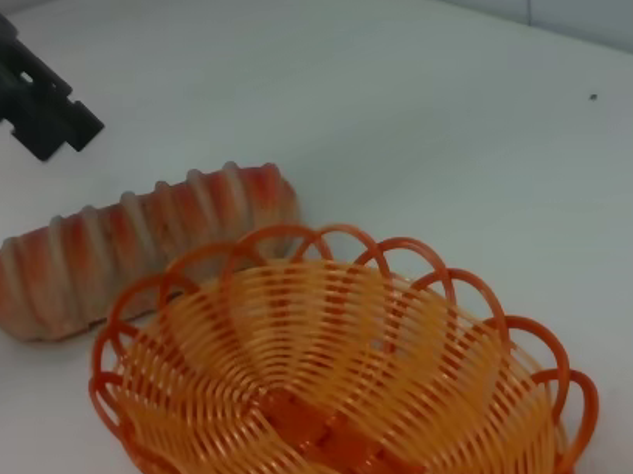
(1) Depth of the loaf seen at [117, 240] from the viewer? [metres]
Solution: 0.401 meters
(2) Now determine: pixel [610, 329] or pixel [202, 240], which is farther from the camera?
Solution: pixel [202, 240]
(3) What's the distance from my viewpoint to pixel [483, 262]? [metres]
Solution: 0.404 meters
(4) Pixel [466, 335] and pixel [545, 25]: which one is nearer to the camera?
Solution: pixel [466, 335]
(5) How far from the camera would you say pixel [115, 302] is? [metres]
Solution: 0.385 meters
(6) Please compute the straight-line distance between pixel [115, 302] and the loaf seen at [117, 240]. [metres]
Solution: 0.029 meters
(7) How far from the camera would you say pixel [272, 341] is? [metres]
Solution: 0.367 meters
